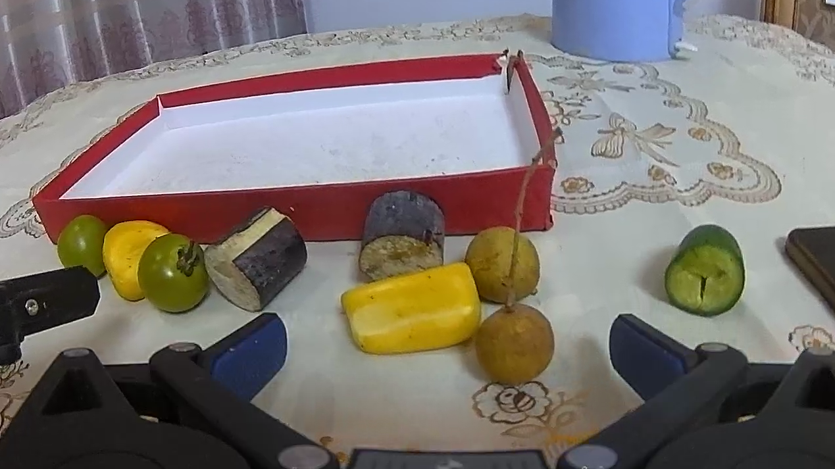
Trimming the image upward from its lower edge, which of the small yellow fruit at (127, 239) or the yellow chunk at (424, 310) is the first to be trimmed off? the yellow chunk
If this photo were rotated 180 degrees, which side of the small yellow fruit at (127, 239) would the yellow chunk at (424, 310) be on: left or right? left
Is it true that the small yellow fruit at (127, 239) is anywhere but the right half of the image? yes
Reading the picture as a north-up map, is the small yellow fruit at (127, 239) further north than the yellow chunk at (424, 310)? yes
